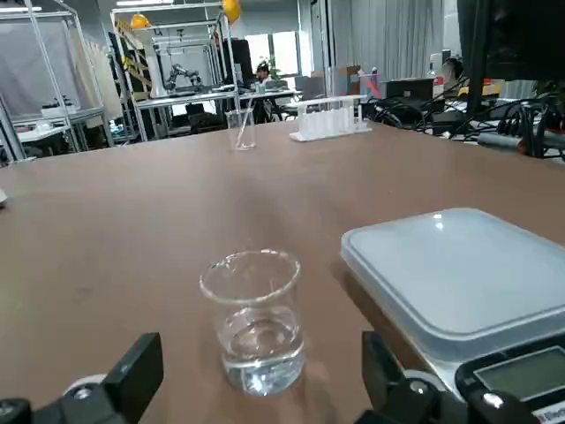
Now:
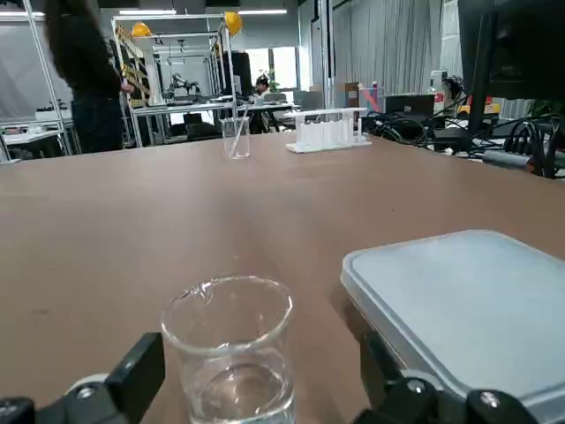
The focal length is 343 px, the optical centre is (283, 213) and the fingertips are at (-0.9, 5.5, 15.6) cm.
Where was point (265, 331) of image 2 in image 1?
[278, 288]
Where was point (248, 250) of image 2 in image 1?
[258, 232]
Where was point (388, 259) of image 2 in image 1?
[382, 235]
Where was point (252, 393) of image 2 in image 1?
[269, 341]
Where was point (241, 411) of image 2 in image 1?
[261, 353]
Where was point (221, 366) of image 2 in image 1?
[244, 322]
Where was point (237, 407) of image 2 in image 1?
[258, 351]
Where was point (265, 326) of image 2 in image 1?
[278, 285]
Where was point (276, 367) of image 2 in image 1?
[287, 321]
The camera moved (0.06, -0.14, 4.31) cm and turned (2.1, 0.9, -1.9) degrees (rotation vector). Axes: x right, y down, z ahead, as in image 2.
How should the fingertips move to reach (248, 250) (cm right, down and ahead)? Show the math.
Match in image 1: (258, 232)
Lens distortion: small
Corrected for the turn = (258, 232) rotated by (-2.1, -0.9, 1.9) degrees = (252, 244)
Shift in y = 244 - 250 = -6 px, too small to triangulate
Depth by eye: about 36.9 cm
Right of the camera = (x - centre x) * depth / focal length = (248 - 283) * 36.9 / 343 = -3.8 cm
Down from the camera = (y - centre y) * depth / focal length = (250 - 213) * 36.9 / 343 = 4.0 cm
From the fingertips = (right, down, depth) - fingertips = (-3.8, 4.0, 36.9) - (-0.9, 5.5, 15.6) = (-2.9, -1.5, 21.3) cm
If I closed now, would that point be between the fingertips? no
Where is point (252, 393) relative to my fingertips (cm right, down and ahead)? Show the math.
Match in image 1: (269, 341)
Lens distortion: small
Corrected for the turn = (269, 341) rotated by (-2.1, -0.9, 1.9) degrees = (259, 355)
Shift in y = 355 - 393 = -38 px
Pixels from centre = 355 - 213 = 142 px
Depth = (focal length * move down - pixels from centre * move ahead) / shift = (343 * (-0.14) - 142 * 4.31) / (-38) = (-48.02 - 612.02) / (-38) = -660.04 / (-38) = 17.4 cm
Right of the camera = (x - centre x) * depth / focal length = (252 - 283) * 17.4 / 343 = -1.6 cm
Down from the camera = (y - centre y) * depth / focal length = (393 - 213) * 17.4 / 343 = 9.1 cm
From the fingertips = (right, down, depth) - fingertips = (-1.6, 9.1, 17.4) - (-0.9, 5.5, 15.6) = (-0.7, 3.6, 1.8) cm
If I closed now, would that point be between the fingertips? no
